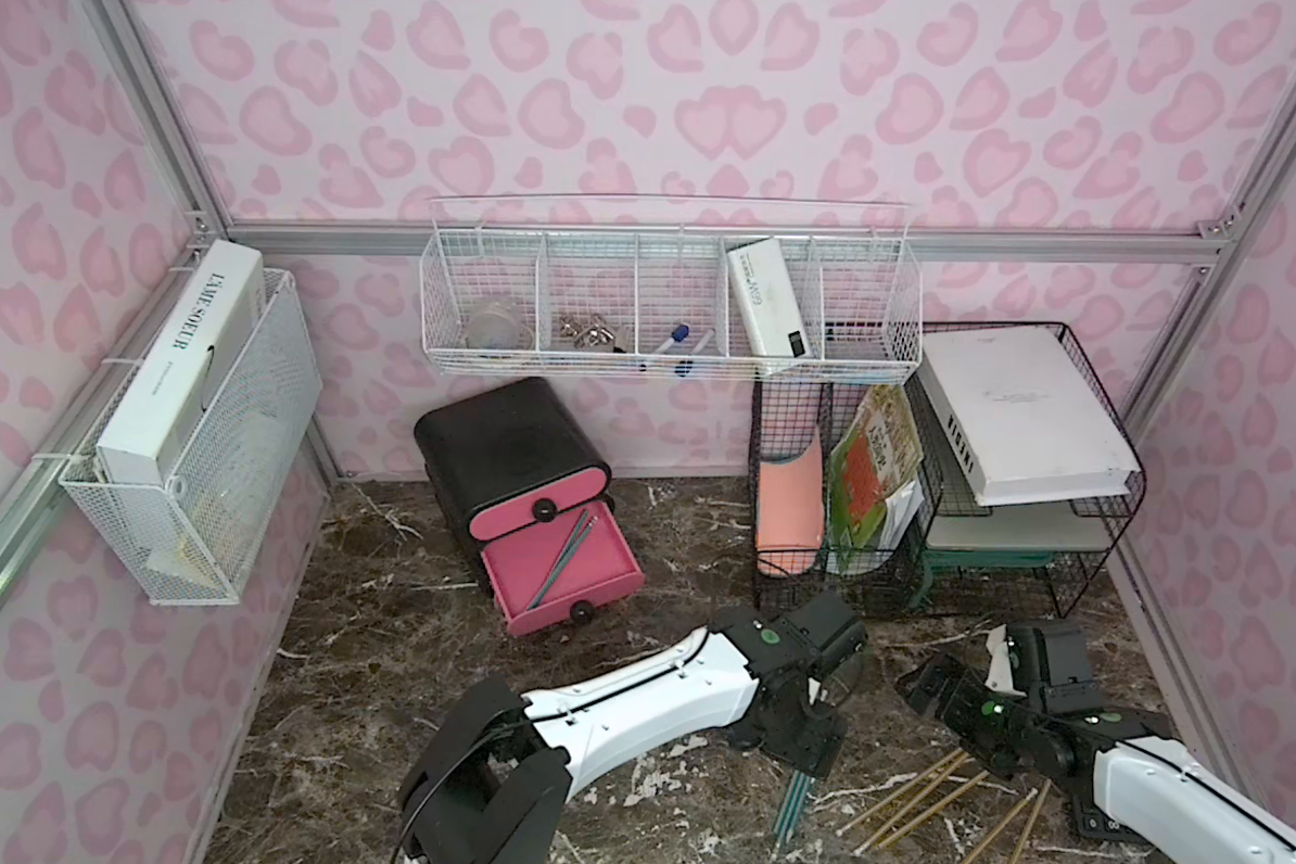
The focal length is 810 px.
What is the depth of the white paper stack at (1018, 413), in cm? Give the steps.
Physical size ≈ 20.0 cm
Opposite edges: (930, 421), (1105, 405)
Size in the image = sqrt((1105 - 930)^2 + (421 - 405)^2) = 176 px
Depth = focal length * physical size / size in the image = 810 * 20.0 / 176 = 92.0 cm
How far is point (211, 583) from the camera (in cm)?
79.4
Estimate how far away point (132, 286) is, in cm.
84.0
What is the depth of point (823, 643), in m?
0.69
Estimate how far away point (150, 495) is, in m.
0.69
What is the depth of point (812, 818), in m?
0.90
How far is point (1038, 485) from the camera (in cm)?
90.4
